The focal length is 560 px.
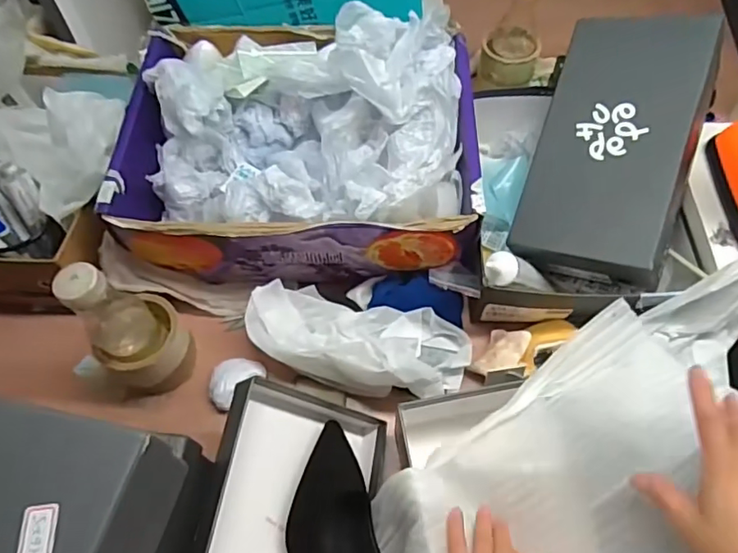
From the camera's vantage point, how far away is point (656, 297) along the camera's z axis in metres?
0.60

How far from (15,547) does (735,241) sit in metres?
0.68

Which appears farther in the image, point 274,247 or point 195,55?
point 195,55

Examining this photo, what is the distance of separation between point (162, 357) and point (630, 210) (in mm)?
523

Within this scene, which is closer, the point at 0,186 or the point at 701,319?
the point at 701,319

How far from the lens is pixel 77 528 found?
0.32 meters

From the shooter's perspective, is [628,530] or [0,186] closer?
[628,530]

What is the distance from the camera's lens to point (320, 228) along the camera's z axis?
59.7cm

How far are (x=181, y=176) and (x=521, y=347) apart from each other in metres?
0.44

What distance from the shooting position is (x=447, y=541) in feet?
1.59

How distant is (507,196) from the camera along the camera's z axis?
70.7cm

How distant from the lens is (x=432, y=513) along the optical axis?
487 mm

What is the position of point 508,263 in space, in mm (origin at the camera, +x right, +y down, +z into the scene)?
(149, -14, 582)

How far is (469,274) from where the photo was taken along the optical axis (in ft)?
2.09

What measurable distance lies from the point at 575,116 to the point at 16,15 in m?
0.67

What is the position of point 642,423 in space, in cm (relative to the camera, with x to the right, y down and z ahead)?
(23.9, 12.8, 47.0)

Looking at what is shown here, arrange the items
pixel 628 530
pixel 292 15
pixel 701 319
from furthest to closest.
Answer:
pixel 292 15, pixel 701 319, pixel 628 530

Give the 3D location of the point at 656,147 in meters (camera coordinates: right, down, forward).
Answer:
(0.305, -0.138, 0.573)

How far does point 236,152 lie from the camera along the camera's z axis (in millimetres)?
712

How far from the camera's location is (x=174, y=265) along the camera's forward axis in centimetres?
67.6

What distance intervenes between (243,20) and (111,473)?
1.963 ft

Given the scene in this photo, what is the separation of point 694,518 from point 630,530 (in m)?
0.09

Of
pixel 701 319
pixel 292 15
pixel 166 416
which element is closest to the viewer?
pixel 701 319
